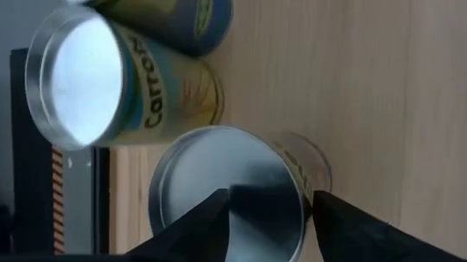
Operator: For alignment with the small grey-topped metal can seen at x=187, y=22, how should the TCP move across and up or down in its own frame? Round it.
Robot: It's 5 cm to the left and 7 cm up.
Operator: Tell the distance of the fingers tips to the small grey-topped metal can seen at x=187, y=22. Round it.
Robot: 13 cm from the fingertips.
